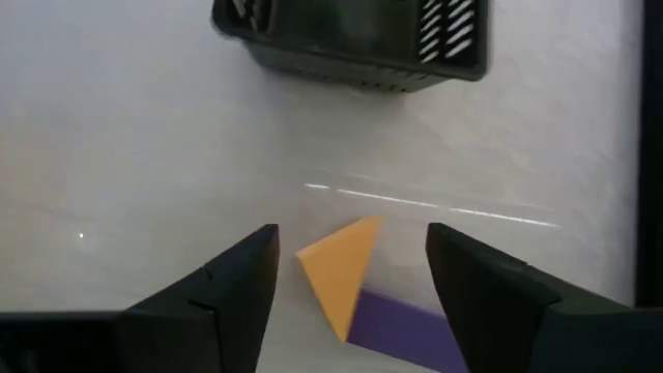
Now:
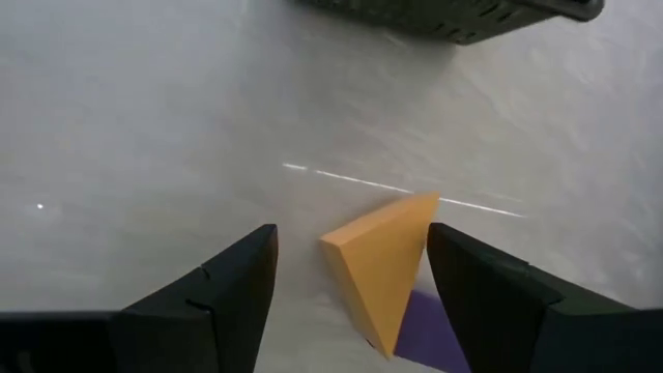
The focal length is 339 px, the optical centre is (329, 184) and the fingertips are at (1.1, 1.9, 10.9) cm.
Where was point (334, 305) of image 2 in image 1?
[307, 303]
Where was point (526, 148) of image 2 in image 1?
[471, 172]
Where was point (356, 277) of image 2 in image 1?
[316, 283]
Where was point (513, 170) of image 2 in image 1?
[460, 190]
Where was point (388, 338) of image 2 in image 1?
[340, 327]
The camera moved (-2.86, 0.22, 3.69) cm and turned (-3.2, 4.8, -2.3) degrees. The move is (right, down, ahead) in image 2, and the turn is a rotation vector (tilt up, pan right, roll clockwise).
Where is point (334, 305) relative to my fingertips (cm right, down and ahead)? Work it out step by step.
In image 1: (307, 303)
Lens distortion: small
With the camera's turn undone = (307, 303) rotated by (3.2, -4.8, 2.3) degrees = (275, 282)
Disparity in x = 275 - 334 = -59 px
Pixels from centre = 275 - 329 = -54 px
Depth = (focal length * move right - pixels from centre * move ahead) / disparity = (339 * (-2.86) - (-54) * 3.69) / (-59) = (-969.54 - (-199.26)) / (-59) = -770.28 / (-59) = 13.1 cm
Right of the camera = (x - centre x) * depth / focal length = (334 - 329) * 13.1 / 339 = 0.2 cm
Down from the camera = (y - centre y) * depth / focal length = (305 - 184) * 13.1 / 339 = 4.7 cm
Offset = (right, down, depth) - fingertips = (0.2, 4.7, 13.1) - (1.1, 1.9, 10.9) = (-0.9, 2.8, 2.2) cm
Between the fingers? no
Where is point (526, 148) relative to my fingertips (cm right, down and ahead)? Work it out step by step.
In image 1: (471, 172)
Lens distortion: small
With the camera's turn undone = (471, 172) rotated by (3.2, -4.8, 2.3) degrees = (440, 159)
Disparity in x = 440 - 526 = -86 px
Pixels from centre = 440 - 329 = 111 px
Depth = (focal length * move right - pixels from centre * move ahead) / disparity = (339 * (-2.86) - 111 * 3.69) / (-86) = (-969.54 - 409.59) / (-86) = -1379.13 / (-86) = 16.0 cm
Right of the camera = (x - centre x) * depth / focal length = (526 - 329) * 16.0 / 339 = 9.3 cm
Down from the camera = (y - centre y) * depth / focal length = (148 - 184) * 16.0 / 339 = -1.7 cm
Offset = (right, down, depth) - fingertips = (9.3, -1.7, 16.0) - (1.1, 1.9, 10.9) = (8.2, -3.6, 5.1) cm
Between the fingers? no
